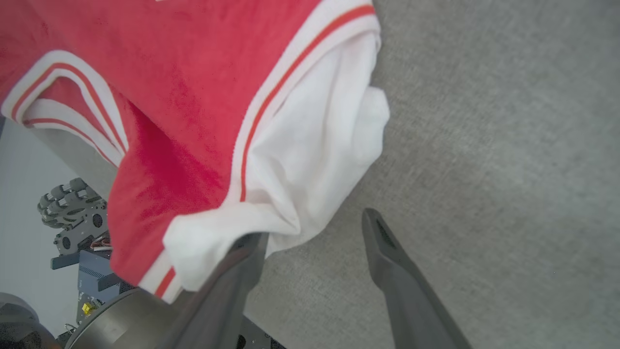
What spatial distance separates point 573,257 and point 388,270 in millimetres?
81

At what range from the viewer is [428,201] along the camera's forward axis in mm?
103

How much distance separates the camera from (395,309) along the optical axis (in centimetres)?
7.1

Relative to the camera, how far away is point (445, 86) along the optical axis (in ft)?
0.309

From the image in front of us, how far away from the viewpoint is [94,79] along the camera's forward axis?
0.457 ft

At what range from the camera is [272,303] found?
0.442ft

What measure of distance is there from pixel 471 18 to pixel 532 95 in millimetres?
37

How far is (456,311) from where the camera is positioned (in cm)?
10.7

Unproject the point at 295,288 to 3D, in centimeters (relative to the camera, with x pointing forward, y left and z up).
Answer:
(13.0, 0.7, -6.3)

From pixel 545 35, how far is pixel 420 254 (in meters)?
0.098

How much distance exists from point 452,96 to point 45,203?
2.050 feet

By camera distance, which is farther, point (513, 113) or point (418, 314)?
point (513, 113)

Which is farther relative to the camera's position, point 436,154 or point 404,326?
point 436,154

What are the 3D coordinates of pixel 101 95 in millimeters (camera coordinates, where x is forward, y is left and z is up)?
(140, 125, 46)

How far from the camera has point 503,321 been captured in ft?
0.333

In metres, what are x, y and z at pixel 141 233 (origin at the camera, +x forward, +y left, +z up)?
(0.122, 0.086, -0.032)

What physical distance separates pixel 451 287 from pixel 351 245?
0.048 m

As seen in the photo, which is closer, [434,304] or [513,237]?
[434,304]

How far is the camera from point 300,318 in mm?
132

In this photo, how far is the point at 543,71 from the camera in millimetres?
85

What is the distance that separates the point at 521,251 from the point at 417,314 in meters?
0.067
